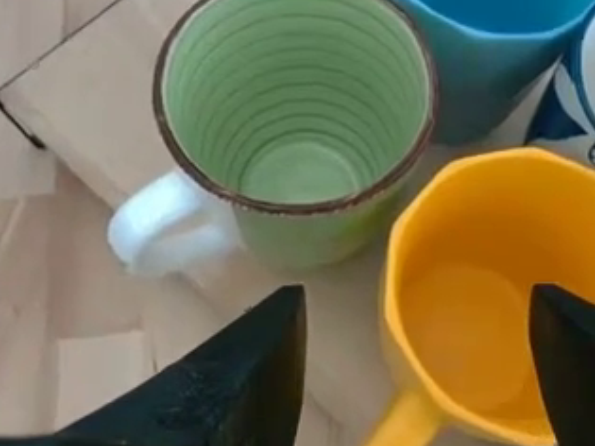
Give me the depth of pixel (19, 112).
31.0 centimetres.
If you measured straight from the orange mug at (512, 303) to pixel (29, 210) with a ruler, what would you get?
25.2 centimetres.
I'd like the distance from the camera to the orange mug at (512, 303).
25.4 centimetres.
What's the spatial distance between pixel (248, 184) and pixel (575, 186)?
14.2 centimetres.
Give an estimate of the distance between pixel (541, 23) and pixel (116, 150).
20.4 centimetres.
